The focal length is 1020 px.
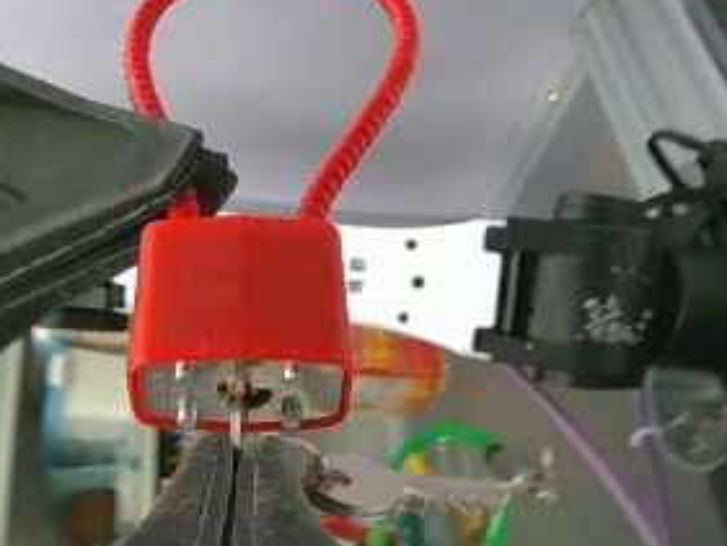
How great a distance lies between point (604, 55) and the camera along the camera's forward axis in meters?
0.713

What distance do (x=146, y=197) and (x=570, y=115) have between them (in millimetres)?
613

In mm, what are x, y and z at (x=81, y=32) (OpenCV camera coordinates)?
(-196, -166, 696)

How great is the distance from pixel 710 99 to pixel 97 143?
1.584 feet

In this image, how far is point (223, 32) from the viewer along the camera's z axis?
71.1cm

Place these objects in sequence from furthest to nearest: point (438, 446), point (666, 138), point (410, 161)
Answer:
point (438, 446) → point (410, 161) → point (666, 138)

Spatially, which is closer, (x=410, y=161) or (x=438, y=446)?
(x=410, y=161)

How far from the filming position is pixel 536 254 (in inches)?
18.26

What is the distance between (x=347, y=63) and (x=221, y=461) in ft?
2.121

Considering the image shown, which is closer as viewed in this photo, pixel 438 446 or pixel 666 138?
pixel 666 138

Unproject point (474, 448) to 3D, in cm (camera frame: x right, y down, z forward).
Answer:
(8.7, 14.0, 81.2)

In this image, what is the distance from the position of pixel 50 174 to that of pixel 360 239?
0.301 metres

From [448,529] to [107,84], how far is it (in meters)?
0.454

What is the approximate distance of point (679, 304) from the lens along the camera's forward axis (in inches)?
19.17

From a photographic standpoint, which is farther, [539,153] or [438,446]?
[438,446]

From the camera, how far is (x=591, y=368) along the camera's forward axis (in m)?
0.456

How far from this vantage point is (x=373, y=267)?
0.479 meters

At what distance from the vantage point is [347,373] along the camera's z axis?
0.154 m

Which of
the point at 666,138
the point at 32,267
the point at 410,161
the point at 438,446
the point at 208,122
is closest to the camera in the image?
the point at 32,267

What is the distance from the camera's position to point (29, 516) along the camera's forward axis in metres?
2.258

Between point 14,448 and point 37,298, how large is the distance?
85.06 inches

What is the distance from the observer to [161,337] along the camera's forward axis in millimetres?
150

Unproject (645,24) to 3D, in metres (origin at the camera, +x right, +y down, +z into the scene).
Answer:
(0.179, -0.158, 0.670)
